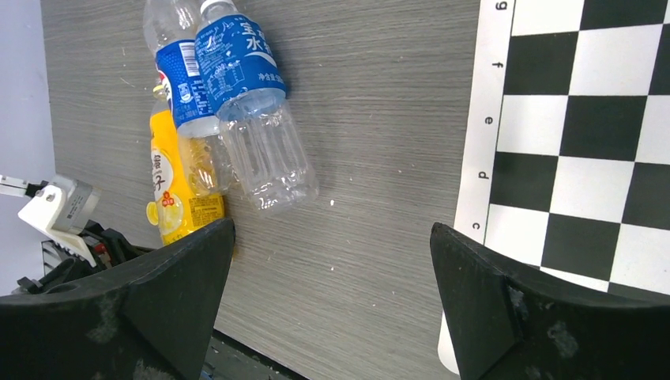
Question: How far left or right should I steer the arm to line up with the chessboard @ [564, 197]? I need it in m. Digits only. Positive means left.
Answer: -0.148

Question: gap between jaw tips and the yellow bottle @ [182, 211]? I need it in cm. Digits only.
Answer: 24.2

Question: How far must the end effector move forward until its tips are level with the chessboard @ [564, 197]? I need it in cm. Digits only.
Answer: 5.2

